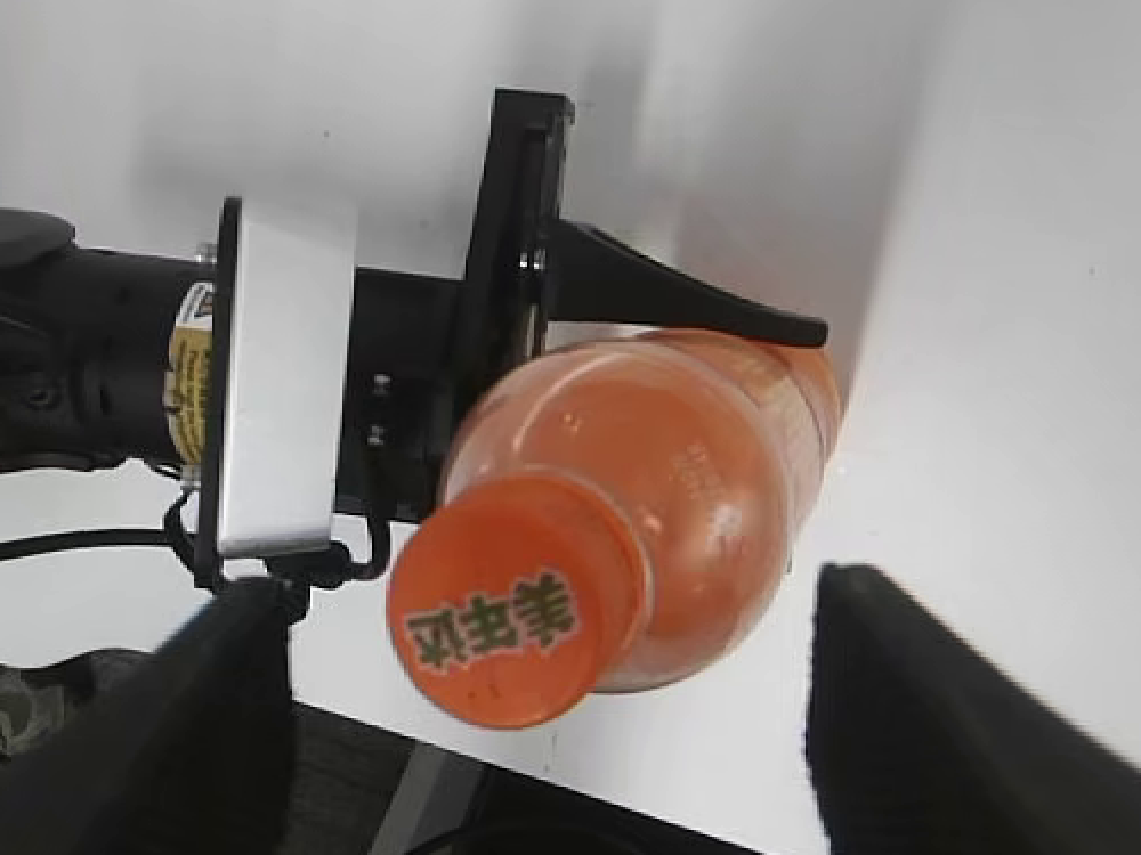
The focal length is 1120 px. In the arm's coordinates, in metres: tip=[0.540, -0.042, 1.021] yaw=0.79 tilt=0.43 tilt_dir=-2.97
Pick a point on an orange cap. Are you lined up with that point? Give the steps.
Orange cap: pixel (521, 589)
Spot straight below the gripper: (586, 617)
Offset right in the image ≈ -0.008 m
Offset up in the image ≈ 0.003 m
Image right, in the arm's axes = (cos(yaw), sin(yaw)) = (cos(0.79), sin(0.79)) = (0.704, 0.710)
Image up, in the arm's axes = (-sin(yaw), cos(yaw)) = (-0.710, 0.704)
Move = offset right × image right + offset up × image up = -0.008 × (0.704, 0.710) + 0.003 × (-0.710, 0.704) = (-0.008, -0.004) m
New position = tip + move = (0.540, -0.042) + (-0.008, -0.004) = (0.532, -0.046) m
Distance to move = √((-0.008)² + (-0.004)²) = 0.009 m
Lined up (within 0.02 m)? 0.009 < 0.02, so yes
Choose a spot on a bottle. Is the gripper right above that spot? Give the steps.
Bottle: pixel (633, 484)
Spot straight below the gripper: (586, 617)
Offset right in the image ≈ -0.002 m
Offset up in the image ≈ 0.009 m
Image right, in the arm's axes = (cos(yaw), sin(yaw)) = (cos(0.79), sin(0.79)) = (0.704, 0.710)
Image up, in the arm's axes = (-sin(yaw), cos(yaw)) = (-0.710, 0.704)
Move = offset right × image right + offset up × image up = -0.002 × (0.704, 0.710) + 0.009 × (-0.710, 0.704) = (-0.008, 0.005) m
New position = tip + move = (0.540, -0.042) + (-0.008, 0.005) = (0.532, -0.037) m
Distance to move = √((-0.008)² + 0.005²) = 0.009 m
Lined up (within 0.02 m)? 0.009 < 0.02, so yes
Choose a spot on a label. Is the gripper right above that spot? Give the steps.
Label: pixel (190, 343)
Spot straight below the gripper: (586, 617)
Offset right in the image ≈ -0.140 m
Offset up in the image ≈ 0.015 m
Image right, in the arm's axes = (cos(yaw), sin(yaw)) = (cos(0.79), sin(0.79)) = (0.704, 0.710)
Image up, in the arm's axes = (-sin(yaw), cos(yaw)) = (-0.710, 0.704)
Move = offset right × image right + offset up × image up = -0.140 × (0.704, 0.710) + 0.015 × (-0.710, 0.704) = (-0.109, -0.089) m
New position = tip + move = (0.540, -0.042) + (-0.109, -0.089) = (0.431, -0.131) m
Distance to move = √((-0.109)² + (-0.089)²) = 0.141 m
Lined up (within 0.02 m)? 0.141 ≥ 0.02, so no
